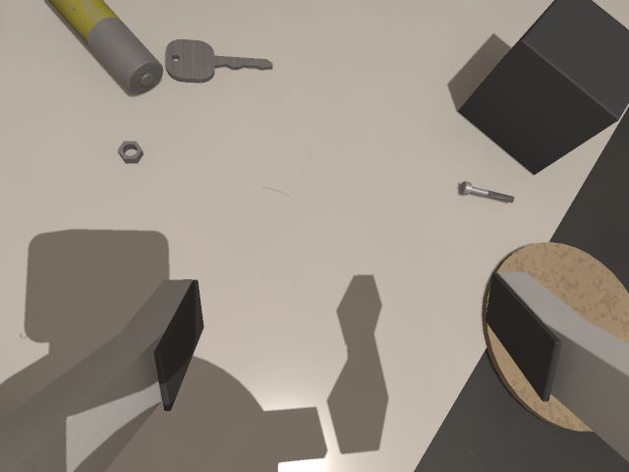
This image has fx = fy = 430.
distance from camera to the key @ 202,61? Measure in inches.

~9.3 inches

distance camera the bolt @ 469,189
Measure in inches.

~9.6 inches

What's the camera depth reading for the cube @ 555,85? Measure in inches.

~8.6 inches

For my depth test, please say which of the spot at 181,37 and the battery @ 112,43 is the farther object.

the spot at 181,37

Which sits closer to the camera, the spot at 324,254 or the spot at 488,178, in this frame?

the spot at 324,254

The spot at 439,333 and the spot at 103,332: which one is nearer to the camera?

the spot at 103,332

